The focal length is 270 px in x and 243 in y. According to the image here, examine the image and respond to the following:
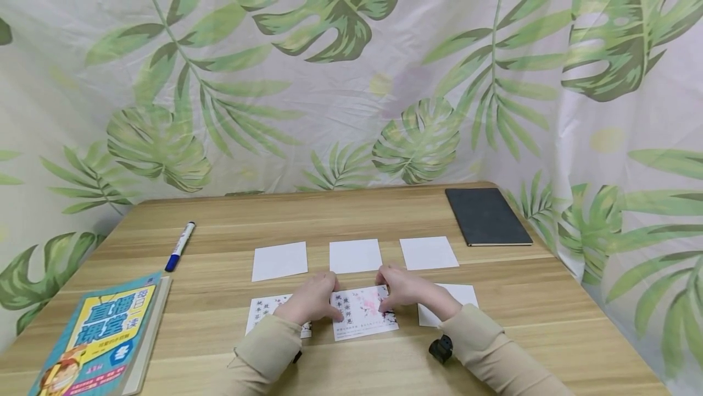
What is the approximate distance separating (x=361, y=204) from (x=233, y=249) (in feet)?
1.06

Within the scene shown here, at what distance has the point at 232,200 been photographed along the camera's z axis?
0.72 meters

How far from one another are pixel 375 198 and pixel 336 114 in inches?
10.22

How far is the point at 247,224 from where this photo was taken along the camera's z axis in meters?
0.65

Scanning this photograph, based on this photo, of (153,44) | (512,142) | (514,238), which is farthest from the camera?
(512,142)

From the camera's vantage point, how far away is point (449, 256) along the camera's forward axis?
0.57 m

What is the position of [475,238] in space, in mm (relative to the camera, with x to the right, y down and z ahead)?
(255, 101, 608)

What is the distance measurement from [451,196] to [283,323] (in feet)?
1.81

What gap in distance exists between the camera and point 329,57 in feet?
1.79

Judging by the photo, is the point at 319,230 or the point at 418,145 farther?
the point at 418,145

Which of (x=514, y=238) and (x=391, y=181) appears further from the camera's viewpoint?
(x=391, y=181)

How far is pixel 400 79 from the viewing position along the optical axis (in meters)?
0.58

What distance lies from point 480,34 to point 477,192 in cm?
41.6

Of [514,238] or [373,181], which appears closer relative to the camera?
[514,238]

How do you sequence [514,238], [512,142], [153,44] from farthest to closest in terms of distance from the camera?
1. [512,142]
2. [514,238]
3. [153,44]

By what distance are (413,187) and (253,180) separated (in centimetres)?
44.8

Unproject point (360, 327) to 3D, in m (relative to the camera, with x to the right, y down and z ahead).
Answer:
(-0.005, 0.245, 0.456)

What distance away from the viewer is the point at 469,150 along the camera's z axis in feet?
2.34

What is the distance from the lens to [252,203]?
2.323ft

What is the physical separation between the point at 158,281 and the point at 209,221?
0.19m

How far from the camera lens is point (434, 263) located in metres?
0.56

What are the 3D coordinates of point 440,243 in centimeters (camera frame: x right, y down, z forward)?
(17.3, 11.3, 60.3)

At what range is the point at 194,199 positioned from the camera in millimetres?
736
